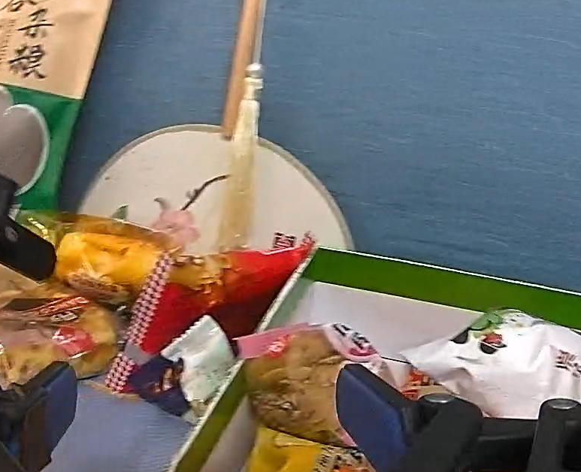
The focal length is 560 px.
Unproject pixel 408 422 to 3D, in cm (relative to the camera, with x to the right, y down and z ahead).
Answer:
(2.2, 3.4, 9.8)

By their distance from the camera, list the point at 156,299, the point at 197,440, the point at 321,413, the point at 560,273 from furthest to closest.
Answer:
the point at 560,273 → the point at 156,299 → the point at 321,413 → the point at 197,440

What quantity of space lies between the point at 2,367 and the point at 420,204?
256 mm

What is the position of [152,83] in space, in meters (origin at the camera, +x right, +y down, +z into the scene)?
(-0.093, -0.104, 0.364)

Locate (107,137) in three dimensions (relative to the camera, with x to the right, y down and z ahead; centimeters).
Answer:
(-12.5, -6.9, 36.8)

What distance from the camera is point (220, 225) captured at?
13.83 inches

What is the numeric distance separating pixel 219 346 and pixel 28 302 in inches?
4.82

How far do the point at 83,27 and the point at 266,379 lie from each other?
25.7 centimetres

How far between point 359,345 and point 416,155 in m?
0.154

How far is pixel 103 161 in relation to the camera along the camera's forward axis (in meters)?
0.368

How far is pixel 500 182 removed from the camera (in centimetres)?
33.1

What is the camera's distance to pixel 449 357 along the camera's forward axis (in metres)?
0.221

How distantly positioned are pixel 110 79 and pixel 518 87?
0.905ft

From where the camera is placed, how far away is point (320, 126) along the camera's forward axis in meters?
0.348

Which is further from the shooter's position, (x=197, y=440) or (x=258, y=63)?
(x=258, y=63)

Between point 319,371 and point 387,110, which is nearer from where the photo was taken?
point 319,371

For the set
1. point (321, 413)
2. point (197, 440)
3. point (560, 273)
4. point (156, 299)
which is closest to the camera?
point (197, 440)

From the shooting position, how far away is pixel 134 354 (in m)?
0.274

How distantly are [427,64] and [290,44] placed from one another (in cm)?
8.9

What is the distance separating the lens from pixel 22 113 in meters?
0.330

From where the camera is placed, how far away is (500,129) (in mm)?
331

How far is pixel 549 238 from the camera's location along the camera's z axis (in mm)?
327

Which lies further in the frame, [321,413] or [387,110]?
[387,110]
